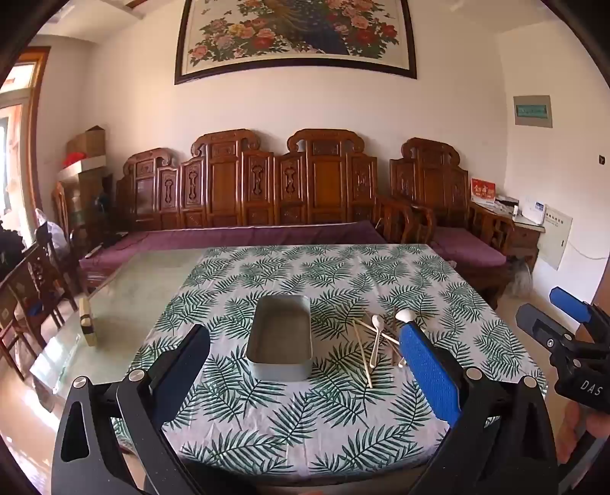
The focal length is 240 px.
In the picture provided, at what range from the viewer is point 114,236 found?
136.9 cm

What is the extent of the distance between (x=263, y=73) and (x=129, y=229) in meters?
1.582

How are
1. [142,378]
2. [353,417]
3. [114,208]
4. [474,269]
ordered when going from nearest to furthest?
[142,378]
[353,417]
[474,269]
[114,208]

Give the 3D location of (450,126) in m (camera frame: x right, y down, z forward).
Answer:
(1.123, -1.030, 1.339)

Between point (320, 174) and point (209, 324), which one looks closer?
point (209, 324)

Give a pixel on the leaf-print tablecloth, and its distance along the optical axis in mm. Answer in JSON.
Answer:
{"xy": [305, 411], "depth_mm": 331}

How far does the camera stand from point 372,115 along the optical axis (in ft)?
4.450

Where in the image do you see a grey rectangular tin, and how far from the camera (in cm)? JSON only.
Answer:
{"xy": [281, 337], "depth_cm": 49.4}

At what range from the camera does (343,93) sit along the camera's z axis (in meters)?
1.295

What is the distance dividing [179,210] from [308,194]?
939 millimetres

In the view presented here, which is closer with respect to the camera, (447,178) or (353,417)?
(353,417)

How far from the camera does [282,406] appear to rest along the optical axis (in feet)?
1.111

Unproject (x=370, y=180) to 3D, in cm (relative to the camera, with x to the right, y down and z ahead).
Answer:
(44.2, -53.0, 147.5)

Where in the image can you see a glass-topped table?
(126, 297)

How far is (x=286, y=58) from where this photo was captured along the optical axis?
1165 millimetres

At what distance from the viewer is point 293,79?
1252 mm

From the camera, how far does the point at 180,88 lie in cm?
122.1

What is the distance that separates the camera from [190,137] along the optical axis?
1395mm

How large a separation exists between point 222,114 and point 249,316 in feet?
4.827

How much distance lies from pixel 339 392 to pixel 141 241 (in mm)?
1559

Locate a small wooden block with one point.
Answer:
(87,322)
